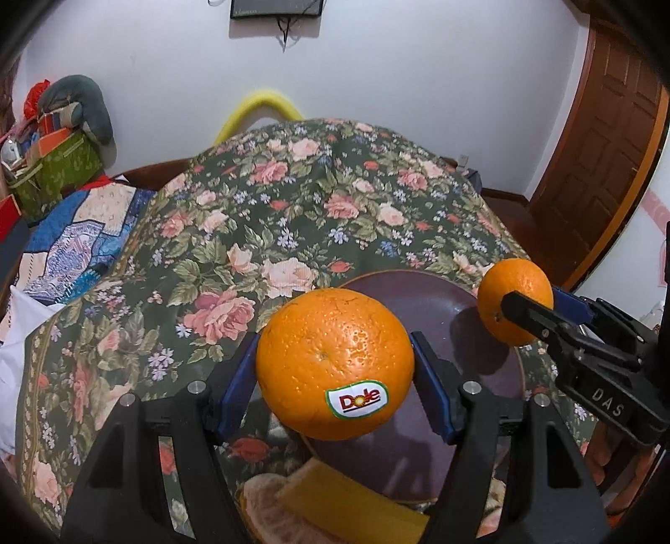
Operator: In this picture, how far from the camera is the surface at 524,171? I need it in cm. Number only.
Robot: 159.7
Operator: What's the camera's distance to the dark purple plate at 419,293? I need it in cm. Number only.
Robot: 22.5
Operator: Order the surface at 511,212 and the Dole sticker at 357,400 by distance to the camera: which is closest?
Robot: Dole sticker at 357,400
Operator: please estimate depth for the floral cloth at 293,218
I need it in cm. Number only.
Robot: 30.4
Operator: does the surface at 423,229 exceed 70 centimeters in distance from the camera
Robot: nope
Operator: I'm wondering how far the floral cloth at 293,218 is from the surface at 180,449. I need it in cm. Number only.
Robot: 28.1
